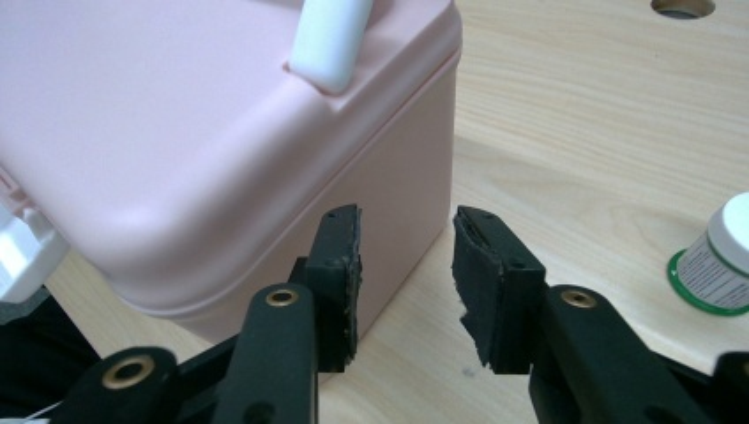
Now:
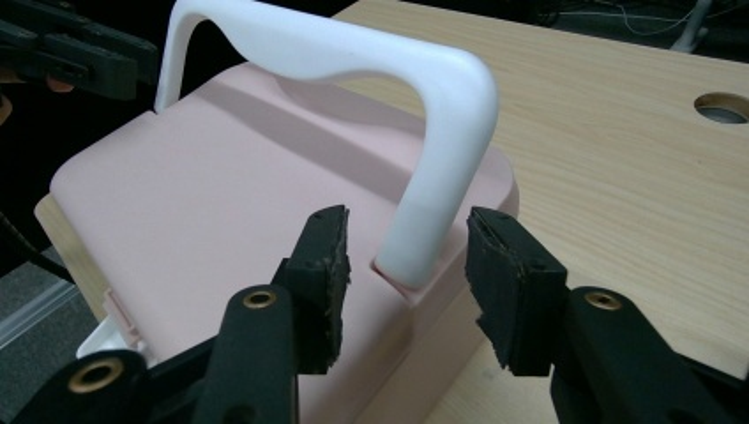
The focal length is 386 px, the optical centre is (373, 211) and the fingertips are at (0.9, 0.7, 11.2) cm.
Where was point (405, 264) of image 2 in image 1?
[321, 61]
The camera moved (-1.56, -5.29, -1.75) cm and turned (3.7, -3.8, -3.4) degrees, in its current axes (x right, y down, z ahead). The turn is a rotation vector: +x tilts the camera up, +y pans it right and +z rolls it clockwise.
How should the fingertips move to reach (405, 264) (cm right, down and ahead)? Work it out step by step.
Match in image 1: (321, 61)
Lens distortion: small
Without the rotation = (321, 61) rotated by (-3.7, 3.8, 3.4) degrees = (356, 88)
Shift in y = 88 - 264 = -176 px
Pixels from centre = 88 - 211 = -123 px
Depth = (focal length * move down - pixels from centre * move ahead) / shift = (386 * (-5.29) - (-123) * (-1.75)) / (-176) = (-2041.94 - 215.25) / (-176) = -2257.19 / (-176) = 12.8 cm
Right of the camera = (x - centre x) * depth / focal length = (405 - 373) * 12.8 / 386 = 1.1 cm
Down from the camera = (y - centre y) * depth / focal length = (264 - 211) * 12.8 / 386 = 1.8 cm
Offset = (right, down, depth) - fingertips = (1.1, 1.8, 12.8) - (0.9, 0.7, 11.2) = (0.2, 1.1, 1.6) cm
Is that point where the fingertips would close? maybe
